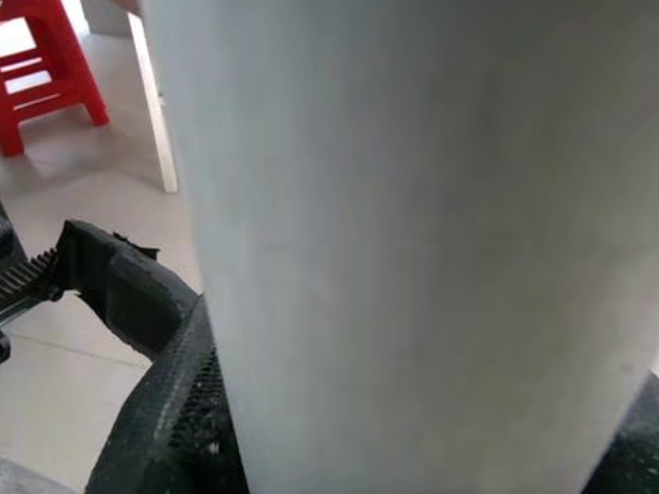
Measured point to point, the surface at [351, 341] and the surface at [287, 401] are 0.011 m apart.
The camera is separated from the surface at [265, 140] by 0.048 m.
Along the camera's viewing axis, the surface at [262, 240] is 0.053 m out.
